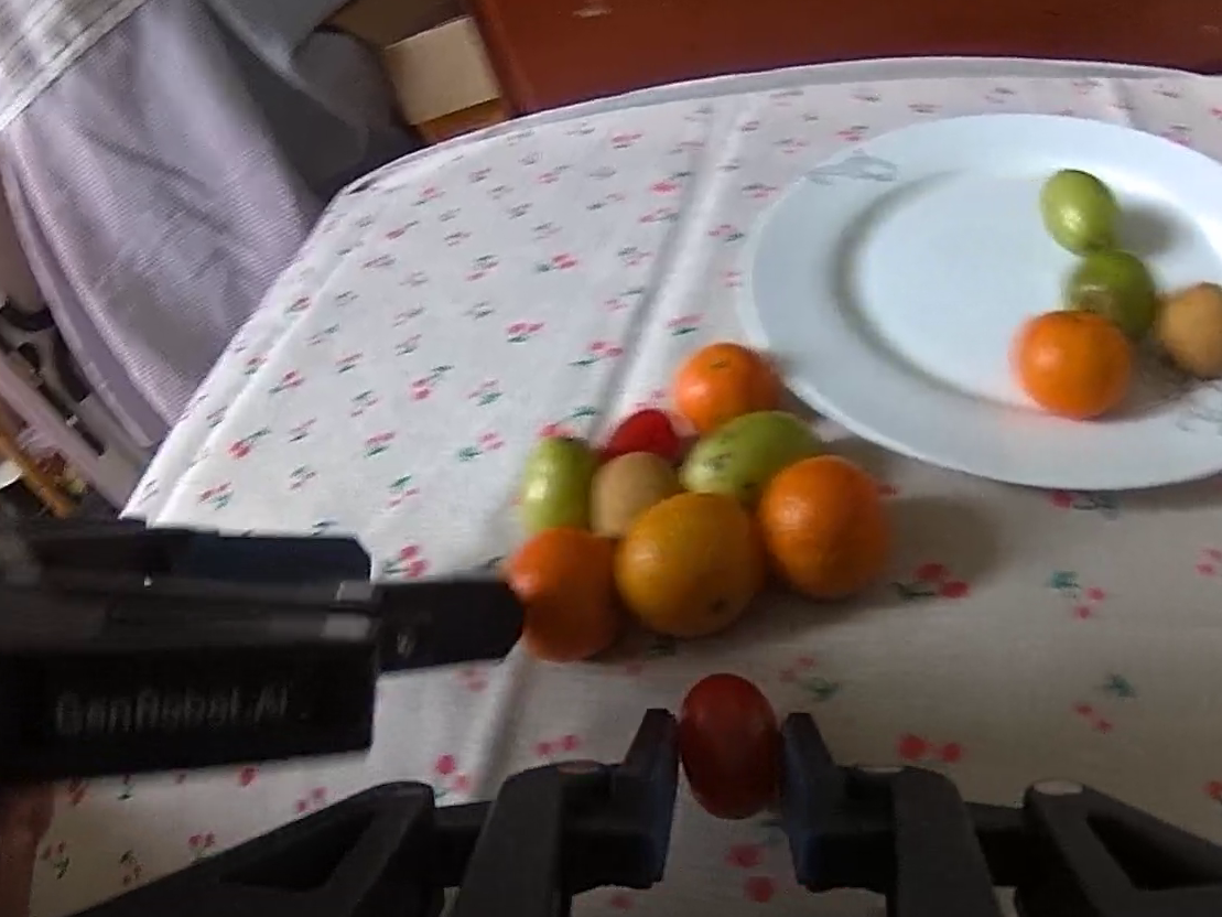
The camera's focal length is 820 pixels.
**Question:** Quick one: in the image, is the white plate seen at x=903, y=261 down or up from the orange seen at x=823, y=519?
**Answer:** Up

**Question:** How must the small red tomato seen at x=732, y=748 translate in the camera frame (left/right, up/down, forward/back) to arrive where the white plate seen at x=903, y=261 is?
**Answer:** 61 mm right; 132 mm up; 136 mm forward

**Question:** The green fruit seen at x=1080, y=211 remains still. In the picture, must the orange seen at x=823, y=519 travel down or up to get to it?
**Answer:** Up

